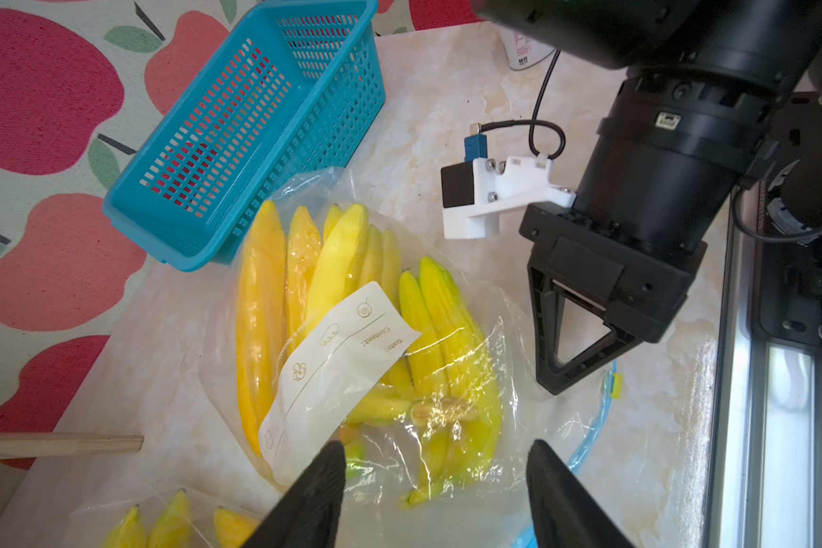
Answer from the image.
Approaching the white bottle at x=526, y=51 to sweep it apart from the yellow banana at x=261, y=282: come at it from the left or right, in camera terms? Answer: left
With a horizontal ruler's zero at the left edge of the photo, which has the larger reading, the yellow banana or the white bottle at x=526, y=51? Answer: the white bottle
